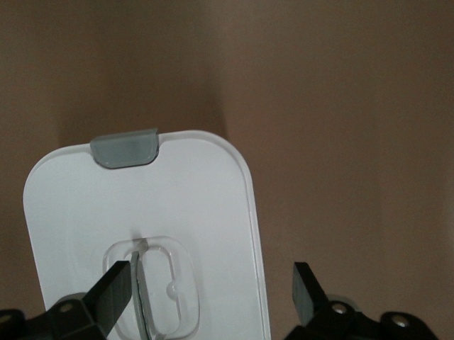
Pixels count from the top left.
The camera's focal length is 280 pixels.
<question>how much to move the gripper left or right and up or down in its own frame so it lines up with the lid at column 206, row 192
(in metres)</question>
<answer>The alignment correction needed for the lid at column 206, row 192 in the tool frame is 0.012 m left and 0.033 m up.</answer>
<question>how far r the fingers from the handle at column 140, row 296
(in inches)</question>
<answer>My estimate: 6.1 in.</answer>
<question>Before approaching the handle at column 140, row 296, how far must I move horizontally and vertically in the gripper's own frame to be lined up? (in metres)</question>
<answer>Move the gripper 0.080 m left and 0.074 m down.</answer>
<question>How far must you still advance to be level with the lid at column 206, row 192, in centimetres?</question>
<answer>Approx. 11.3 cm.</answer>
